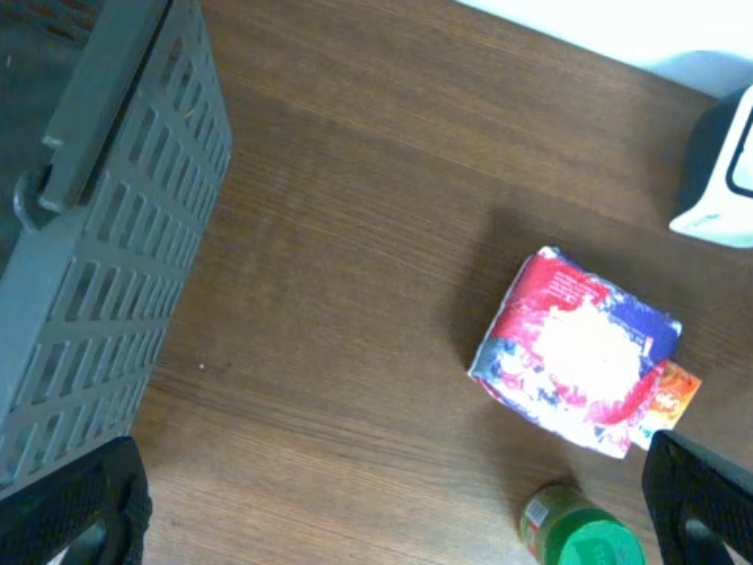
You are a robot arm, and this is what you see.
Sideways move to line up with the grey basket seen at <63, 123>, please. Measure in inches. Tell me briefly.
Around 4.4 inches left.
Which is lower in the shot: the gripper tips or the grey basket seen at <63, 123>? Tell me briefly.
In the shot, the gripper tips appear lower than the grey basket seen at <63, 123>.
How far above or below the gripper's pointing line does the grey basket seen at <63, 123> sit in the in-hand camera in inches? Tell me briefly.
Roughly 1.8 inches up.
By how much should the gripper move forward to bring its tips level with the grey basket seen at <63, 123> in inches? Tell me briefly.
Approx. 4.0 inches.
